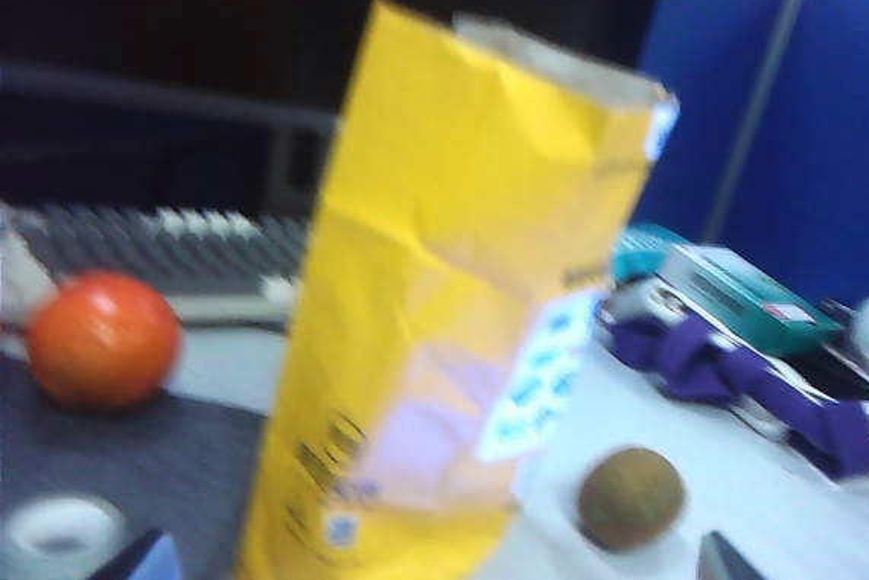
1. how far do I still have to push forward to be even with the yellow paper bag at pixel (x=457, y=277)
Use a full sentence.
Depth-wise, along the approach, the yellow paper bag at pixel (x=457, y=277) lies in front of the fingers by 15.6 centimetres.
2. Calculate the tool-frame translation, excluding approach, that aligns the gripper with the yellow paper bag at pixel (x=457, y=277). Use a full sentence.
To center the yellow paper bag at pixel (x=457, y=277) on the tool axis, the gripper moves 0.8 centimetres left and 4.9 centimetres down.
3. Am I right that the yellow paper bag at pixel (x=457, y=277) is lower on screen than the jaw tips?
No.
